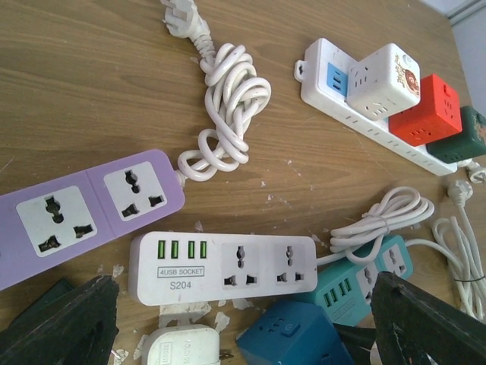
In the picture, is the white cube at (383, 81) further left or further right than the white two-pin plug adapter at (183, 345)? right
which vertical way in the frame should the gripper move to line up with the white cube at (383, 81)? up
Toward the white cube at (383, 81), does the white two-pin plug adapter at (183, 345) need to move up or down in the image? up
